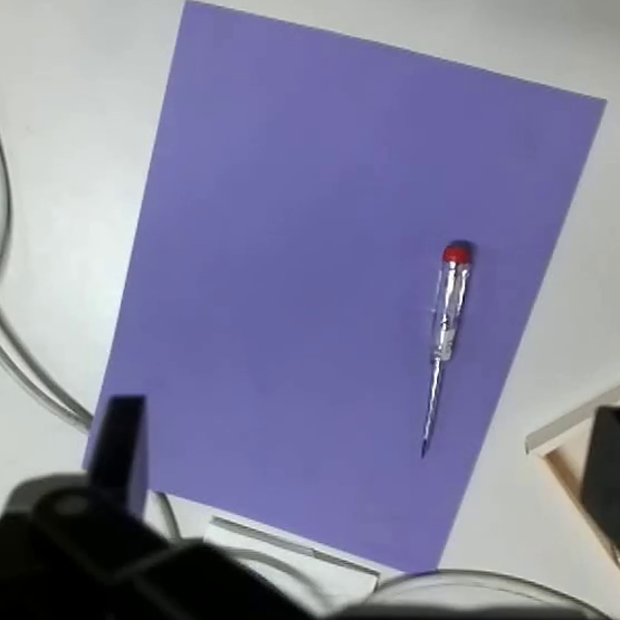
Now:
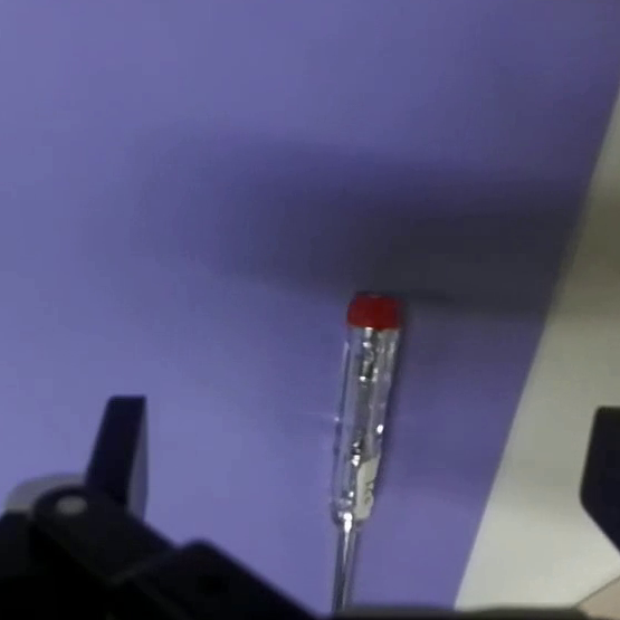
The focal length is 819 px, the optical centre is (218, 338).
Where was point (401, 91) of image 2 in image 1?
[476, 147]
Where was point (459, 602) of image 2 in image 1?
[494, 412]
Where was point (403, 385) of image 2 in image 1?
[471, 292]
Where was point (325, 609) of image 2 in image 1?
[422, 410]
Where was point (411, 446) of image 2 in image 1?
[473, 326]
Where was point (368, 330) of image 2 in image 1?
[453, 263]
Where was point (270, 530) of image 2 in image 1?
[396, 366]
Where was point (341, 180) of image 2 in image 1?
[443, 189]
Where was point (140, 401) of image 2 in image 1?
on the gripper
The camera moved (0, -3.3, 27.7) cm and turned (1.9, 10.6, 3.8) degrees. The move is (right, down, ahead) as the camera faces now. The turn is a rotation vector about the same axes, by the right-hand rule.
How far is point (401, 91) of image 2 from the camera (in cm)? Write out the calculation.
Match in image 1: (476, 147)
Lens distortion: small
Without the rotation = (476, 147) rotated by (-1.9, -10.6, -3.8) degrees = (304, 171)
Parallax in x = 304 - 401 = -97 px
Pixels from centre = 304 - 218 = 86 px
Depth = (focal length · move right - pixels from centre · move ahead) / parallax = (819 · 0 - 86 · 27.7) / (-97) = (0 - 2382.2) / (-97) = -2382.2 / (-97) = 24.6 cm
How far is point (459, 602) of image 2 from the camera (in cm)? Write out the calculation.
Match in image 1: (494, 412)
Lens distortion: small
Without the rotation = (494, 412) rotated by (-1.9, -10.6, -3.8) degrees = (339, 423)
Parallax in y = 423 - 602 = -179 px
Pixels from centre = 423 - 338 = 85 px
Depth = (focal length · move down - pixels from centre · move ahead) / parallax = (819 · (-3.3) - 85 · 27.7) / (-179) = (-2702.7 - 2354.5) / (-179) = -5057.2 / (-179) = 28.3 cm
